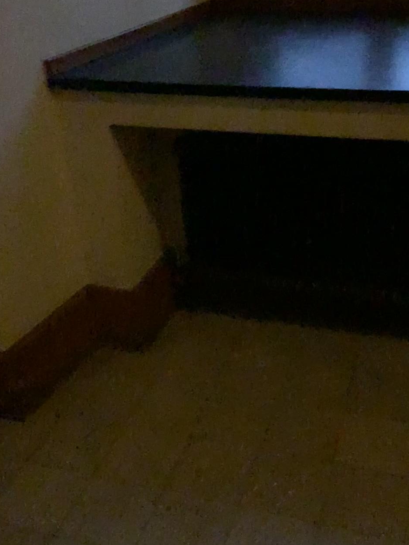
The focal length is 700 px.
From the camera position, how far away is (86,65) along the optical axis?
2.04 metres

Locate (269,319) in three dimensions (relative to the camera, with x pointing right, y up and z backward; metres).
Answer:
(0.23, -0.16, -2.44)

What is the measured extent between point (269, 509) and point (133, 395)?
0.60 m

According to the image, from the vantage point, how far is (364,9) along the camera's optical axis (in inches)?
101

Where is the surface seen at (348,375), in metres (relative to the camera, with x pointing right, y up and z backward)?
(0.44, -0.32, -2.15)

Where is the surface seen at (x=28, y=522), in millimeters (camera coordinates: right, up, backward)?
(-430, -610, -1760)

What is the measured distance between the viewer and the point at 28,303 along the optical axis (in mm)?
2096

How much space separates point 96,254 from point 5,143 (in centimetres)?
50

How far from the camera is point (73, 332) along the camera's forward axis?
225cm

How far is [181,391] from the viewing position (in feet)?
7.06

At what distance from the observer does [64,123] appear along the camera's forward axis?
2.04 m

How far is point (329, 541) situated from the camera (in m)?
1.64

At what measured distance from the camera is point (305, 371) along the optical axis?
2187 mm

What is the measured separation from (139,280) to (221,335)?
34cm

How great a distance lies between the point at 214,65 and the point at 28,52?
33.6 inches

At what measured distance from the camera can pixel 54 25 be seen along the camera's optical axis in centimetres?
196
